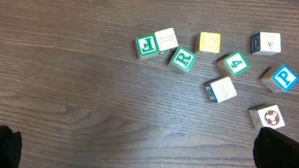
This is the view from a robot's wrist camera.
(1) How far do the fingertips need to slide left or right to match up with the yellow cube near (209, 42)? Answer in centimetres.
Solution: 12.2 centimetres to the right
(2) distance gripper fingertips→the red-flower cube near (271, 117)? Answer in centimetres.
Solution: 31.9 centimetres
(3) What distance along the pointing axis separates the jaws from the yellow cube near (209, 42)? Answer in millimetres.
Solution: 258 millimetres
